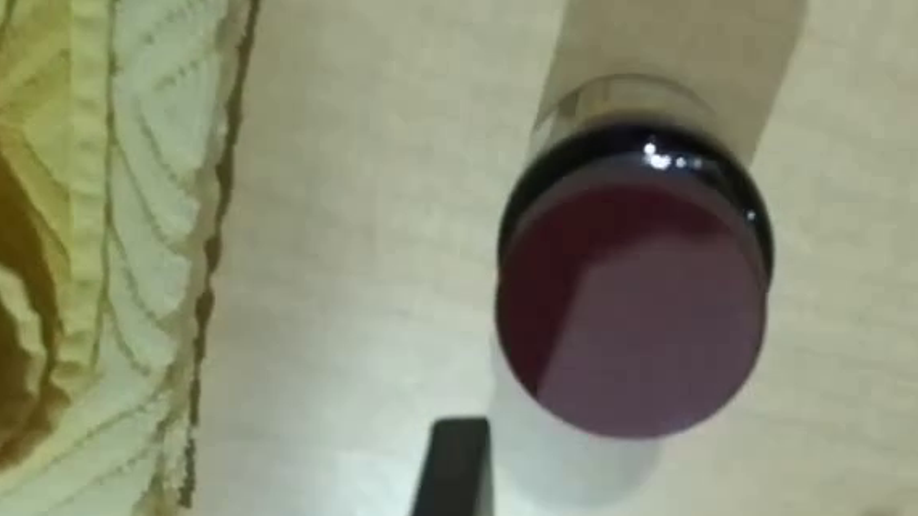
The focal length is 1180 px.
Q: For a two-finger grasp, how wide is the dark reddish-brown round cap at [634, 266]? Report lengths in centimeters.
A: ~3.8 centimeters
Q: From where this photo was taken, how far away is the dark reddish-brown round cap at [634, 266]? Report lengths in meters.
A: ~0.165 meters
